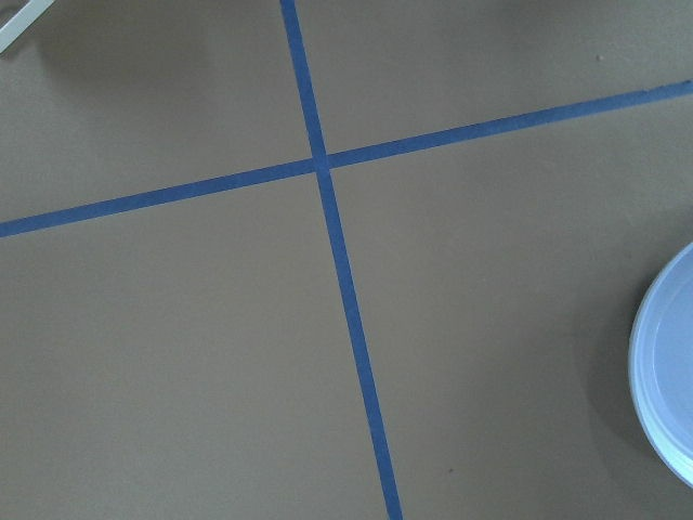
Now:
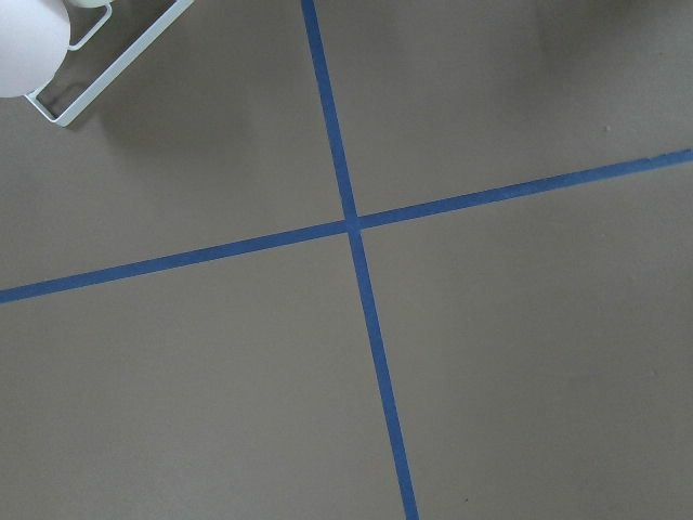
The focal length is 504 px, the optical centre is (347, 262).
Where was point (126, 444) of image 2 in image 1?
[66, 413]
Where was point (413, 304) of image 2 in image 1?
[389, 252]
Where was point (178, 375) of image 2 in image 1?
[125, 333]
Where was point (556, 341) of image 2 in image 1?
[546, 292]
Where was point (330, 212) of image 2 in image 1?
[296, 150]
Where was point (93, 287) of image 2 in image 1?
[29, 235]
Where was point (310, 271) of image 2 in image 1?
[274, 215]
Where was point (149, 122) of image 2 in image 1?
[93, 50]
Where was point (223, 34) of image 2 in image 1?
out of view
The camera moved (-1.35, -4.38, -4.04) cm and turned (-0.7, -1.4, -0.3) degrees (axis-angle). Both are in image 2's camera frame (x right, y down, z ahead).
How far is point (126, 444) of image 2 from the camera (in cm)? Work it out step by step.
Match in image 1: (66, 413)
Lens distortion: small
Without the rotation = (66, 413) rotated by (0.7, 1.4, 0.3) degrees = (82, 403)
Shift in x = 82 - 126 = -44 px
Pixels from centre = 82 - 347 = -265 px
Depth = (focal length * move right - pixels from centre * move ahead) / shift = (504 * (-1.35) - (-265) * (-4.04)) / (-44) = (-680.4 - 1070.6) / (-44) = -1751 / (-44) = 39.8 cm
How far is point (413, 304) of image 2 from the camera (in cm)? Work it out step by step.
Match in image 1: (389, 252)
Lens distortion: small
Without the rotation = (389, 252) rotated by (0.7, 1.4, 0.3) degrees = (402, 246)
Shift in y = 246 - 304 = -58 px
Pixels from centre = 246 - 262 = -16 px
Depth = (focal length * move down - pixels from centre * move ahead) / shift = (504 * (-4.38) - (-16) * (-4.04)) / (-58) = (-2207.52 - 64.64) / (-58) = -2272.16 / (-58) = 39.2 cm
